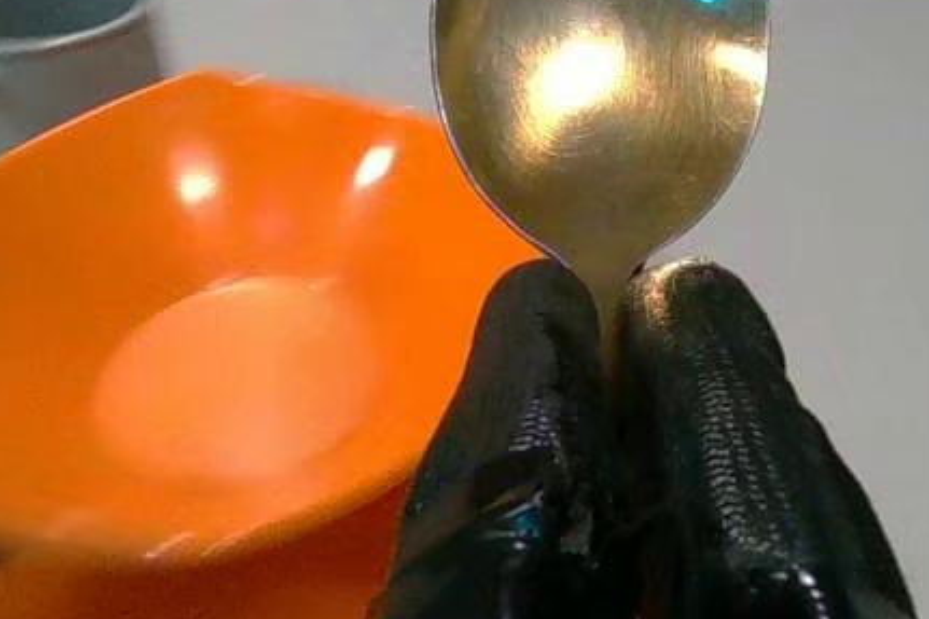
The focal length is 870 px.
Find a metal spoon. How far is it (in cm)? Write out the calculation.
Location: (604, 26)
Opposite edges: (432, 16), (768, 16)
Span in pixels = 768 - 432 = 336 px
Actual span ≈ 4.5 cm
Depth = focal length * actual span / span in pixels = 870 * 4.5 / 336 = 11.7 cm
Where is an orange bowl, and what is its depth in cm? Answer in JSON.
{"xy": [179, 331], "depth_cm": 27.6}
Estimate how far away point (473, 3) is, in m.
0.114
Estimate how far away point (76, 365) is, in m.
0.253
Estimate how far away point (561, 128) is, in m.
0.114
